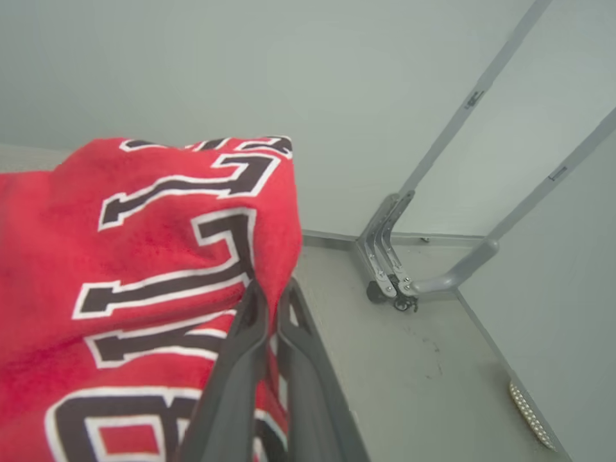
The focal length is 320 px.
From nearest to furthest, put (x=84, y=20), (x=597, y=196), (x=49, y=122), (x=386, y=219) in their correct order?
1. (x=84, y=20)
2. (x=49, y=122)
3. (x=597, y=196)
4. (x=386, y=219)

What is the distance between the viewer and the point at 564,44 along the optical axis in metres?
0.68

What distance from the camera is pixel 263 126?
25.25 inches

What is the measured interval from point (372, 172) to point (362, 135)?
104mm

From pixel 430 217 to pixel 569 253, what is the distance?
355mm

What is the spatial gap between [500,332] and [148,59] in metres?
0.88

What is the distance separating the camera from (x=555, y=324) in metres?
0.65

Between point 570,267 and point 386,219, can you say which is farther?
point 386,219

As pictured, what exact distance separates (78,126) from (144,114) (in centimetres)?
12.0

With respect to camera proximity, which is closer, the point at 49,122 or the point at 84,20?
the point at 84,20

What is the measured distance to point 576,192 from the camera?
0.64 m

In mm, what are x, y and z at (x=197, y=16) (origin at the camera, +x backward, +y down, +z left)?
(-491, -333, 171)

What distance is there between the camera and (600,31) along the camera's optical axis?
2.213 feet

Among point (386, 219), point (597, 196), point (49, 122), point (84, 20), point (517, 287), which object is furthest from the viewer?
point (386, 219)

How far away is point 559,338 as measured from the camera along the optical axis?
2.102ft

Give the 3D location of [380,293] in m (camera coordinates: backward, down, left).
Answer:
(-0.849, 0.165, -0.187)

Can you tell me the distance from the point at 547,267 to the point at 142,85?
0.83 m

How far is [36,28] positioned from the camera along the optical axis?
426 millimetres

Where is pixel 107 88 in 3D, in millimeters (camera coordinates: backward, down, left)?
(-509, -243, 339)

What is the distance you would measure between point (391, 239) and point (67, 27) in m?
0.89

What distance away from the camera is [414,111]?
2.282 ft

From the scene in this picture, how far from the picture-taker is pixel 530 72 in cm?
70.7

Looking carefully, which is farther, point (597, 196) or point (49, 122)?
point (597, 196)
